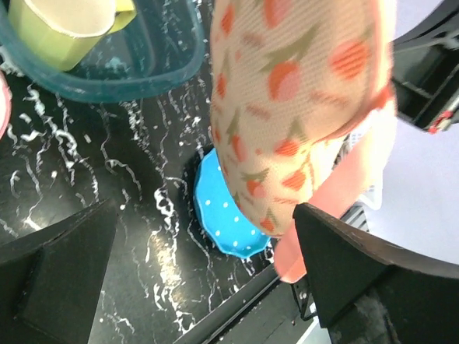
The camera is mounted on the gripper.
Operator: In the left-right direction, how far is the cream mug from the fingers? No need to be exact.
Robot: left by 13 centimeters
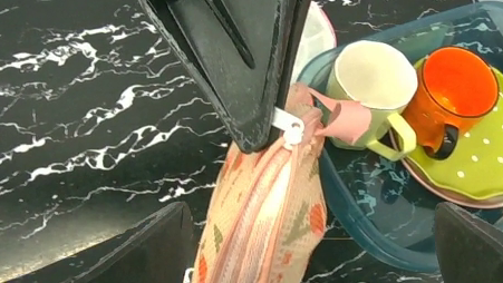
Operator: In the left-right direction, how far is the bag at 254,260 from the fingers? No need to be exact.
Robot: left by 2 centimeters
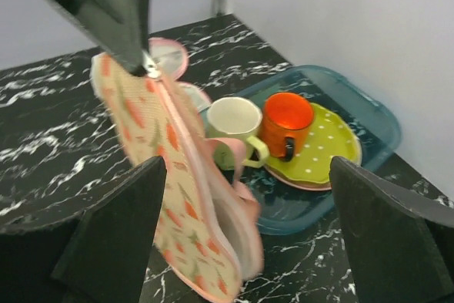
Operator: In the left-right direction, how far is the white cup at 233,123 from the fingers? No need to be exact.
Robot: left by 2 centimeters
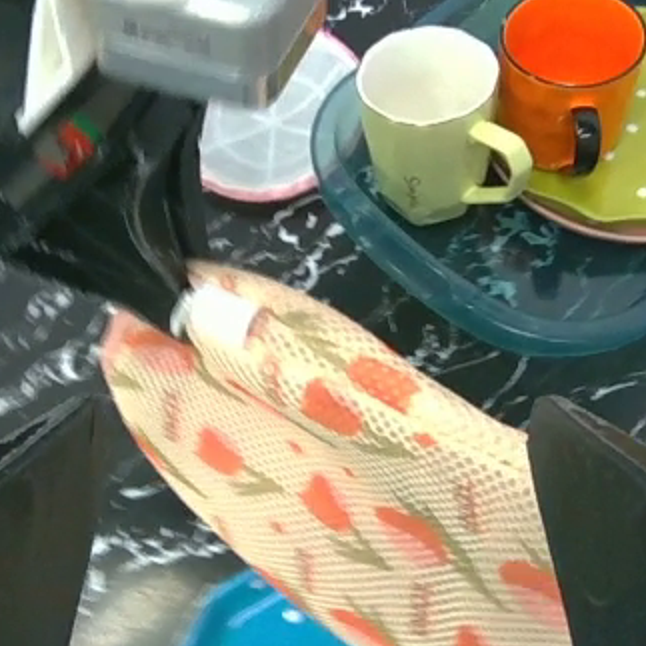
Operator: In the left-right direction, how far is the orange mug at 571,51 from the fingers? No need to be exact.
Robot: right by 16 centimeters
